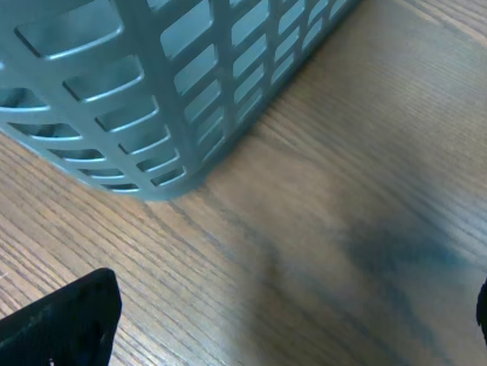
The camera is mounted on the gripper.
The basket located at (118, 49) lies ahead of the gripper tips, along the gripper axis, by 4.5 centimetres.
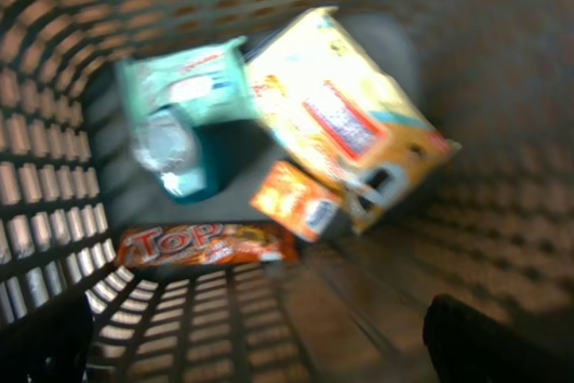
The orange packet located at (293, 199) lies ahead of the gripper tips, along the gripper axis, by 23.7 centimetres.
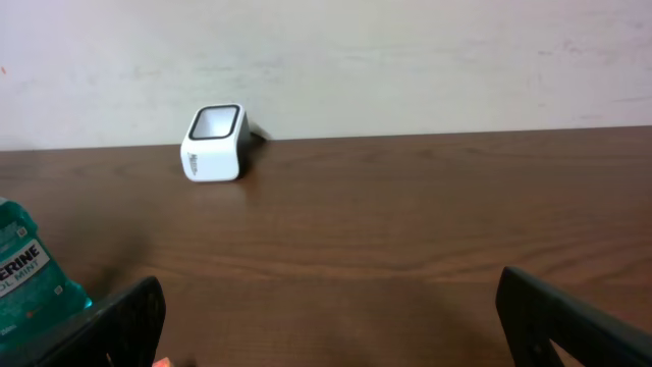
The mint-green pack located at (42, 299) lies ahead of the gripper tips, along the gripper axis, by 12.6 centimetres.
